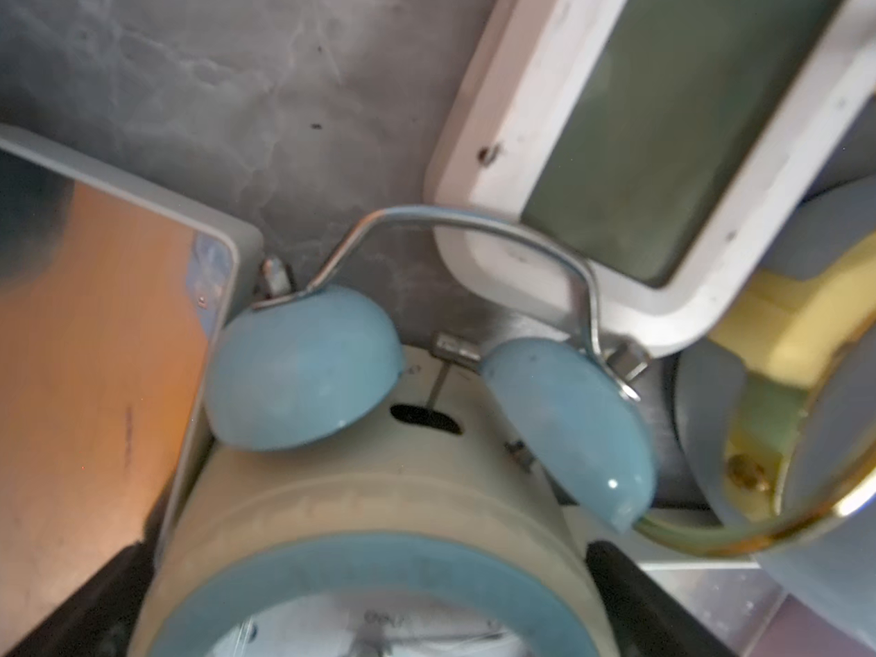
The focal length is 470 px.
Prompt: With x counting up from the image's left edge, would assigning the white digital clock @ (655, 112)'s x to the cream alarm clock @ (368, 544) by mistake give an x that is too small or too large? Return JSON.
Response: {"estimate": "too large"}

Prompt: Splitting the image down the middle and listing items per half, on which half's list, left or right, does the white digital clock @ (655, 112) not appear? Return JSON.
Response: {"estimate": "left"}

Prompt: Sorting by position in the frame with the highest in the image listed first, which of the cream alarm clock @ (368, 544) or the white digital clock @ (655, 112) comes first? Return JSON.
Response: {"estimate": "the white digital clock"}

